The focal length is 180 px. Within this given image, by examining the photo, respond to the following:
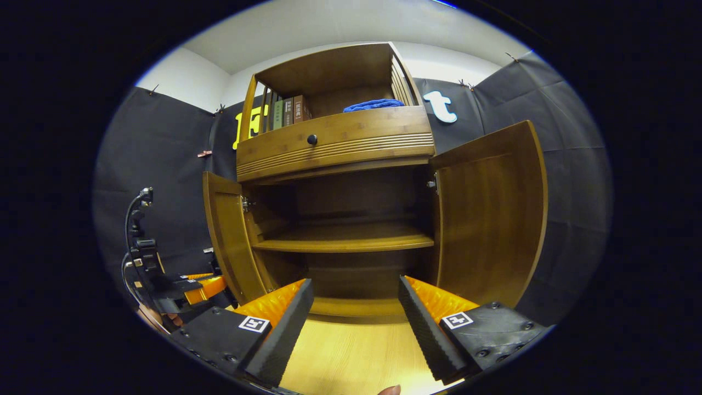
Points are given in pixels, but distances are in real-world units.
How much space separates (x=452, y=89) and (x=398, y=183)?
40.91 inches

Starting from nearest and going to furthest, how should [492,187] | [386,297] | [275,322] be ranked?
[275,322] < [492,187] < [386,297]

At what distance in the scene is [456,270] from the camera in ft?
0.97

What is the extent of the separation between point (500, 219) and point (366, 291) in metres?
0.65

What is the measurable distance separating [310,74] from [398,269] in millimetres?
1151

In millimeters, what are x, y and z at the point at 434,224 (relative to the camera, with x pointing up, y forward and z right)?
(-67, 432, 219)

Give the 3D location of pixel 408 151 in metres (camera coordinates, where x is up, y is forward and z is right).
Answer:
(0.135, 0.383, 0.133)

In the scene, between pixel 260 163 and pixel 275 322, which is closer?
pixel 275 322

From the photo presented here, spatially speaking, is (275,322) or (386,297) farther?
(386,297)

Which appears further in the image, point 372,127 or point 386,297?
point 386,297

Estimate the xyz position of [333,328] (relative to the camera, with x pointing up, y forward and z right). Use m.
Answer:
(-0.530, 0.488, -0.071)

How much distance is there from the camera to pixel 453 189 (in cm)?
29.9

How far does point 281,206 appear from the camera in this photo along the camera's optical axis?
714 millimetres

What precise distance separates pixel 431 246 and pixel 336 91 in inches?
37.49

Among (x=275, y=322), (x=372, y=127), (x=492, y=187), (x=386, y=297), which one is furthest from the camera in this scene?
(x=386, y=297)

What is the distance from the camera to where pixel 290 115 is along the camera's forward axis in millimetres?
673

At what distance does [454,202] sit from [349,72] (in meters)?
0.79

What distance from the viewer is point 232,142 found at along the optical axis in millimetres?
898

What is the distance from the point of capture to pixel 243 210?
1.563ft

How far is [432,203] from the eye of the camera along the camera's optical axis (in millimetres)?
432

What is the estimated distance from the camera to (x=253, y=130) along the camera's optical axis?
2.954 ft

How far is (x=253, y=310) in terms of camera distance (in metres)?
0.08

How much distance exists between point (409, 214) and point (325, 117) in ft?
1.99
